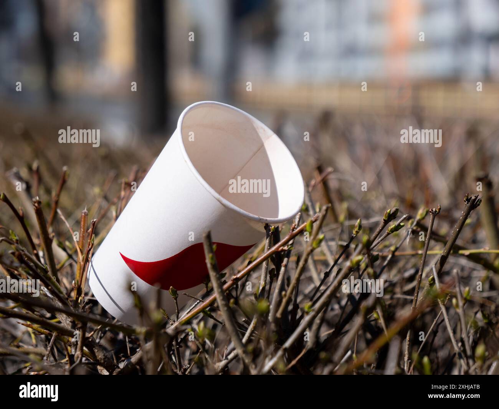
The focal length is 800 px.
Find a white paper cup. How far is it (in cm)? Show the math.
Position in the image: (193, 204)
Edge pixels: (101, 304), (271, 131)
Size in the image = √((271 - 101)² + (304 - 131)²) = 243 px
True size ≈ 12.6 cm
Distance from the camera = focal length · true size / size in the image = 800 · 12.6 / 243 = 41.5 cm
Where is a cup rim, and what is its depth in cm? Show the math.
Position in the image: (217, 194)
Edge pixels: (181, 113), (290, 219)
Size in the image = √((290 - 181)² + (219 - 113)²) = 152 px
True size ≈ 7.5 cm
Distance from the camera = focal length · true size / size in the image = 800 · 7.5 / 152 = 39.5 cm
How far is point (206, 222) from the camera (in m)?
0.401
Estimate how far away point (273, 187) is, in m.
0.461
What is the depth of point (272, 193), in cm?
46.1
